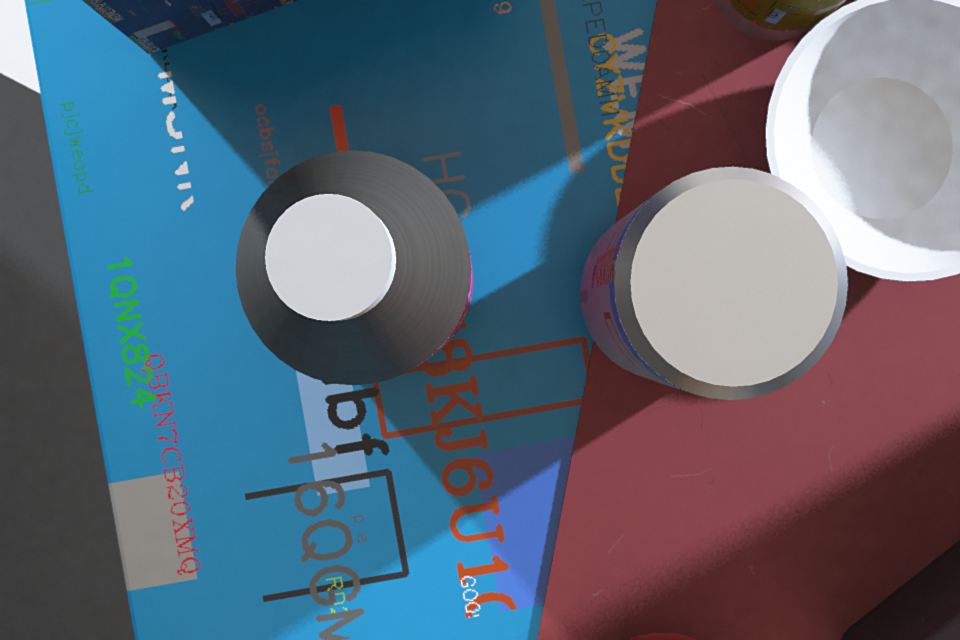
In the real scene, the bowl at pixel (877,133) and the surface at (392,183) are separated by 0.220 meters, point to point.
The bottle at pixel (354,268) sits 0.277 meters from the camera.
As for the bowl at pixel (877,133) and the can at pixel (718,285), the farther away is the bowl.
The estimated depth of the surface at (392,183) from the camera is 0.317 meters.
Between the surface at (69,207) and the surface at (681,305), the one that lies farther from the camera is the surface at (69,207).
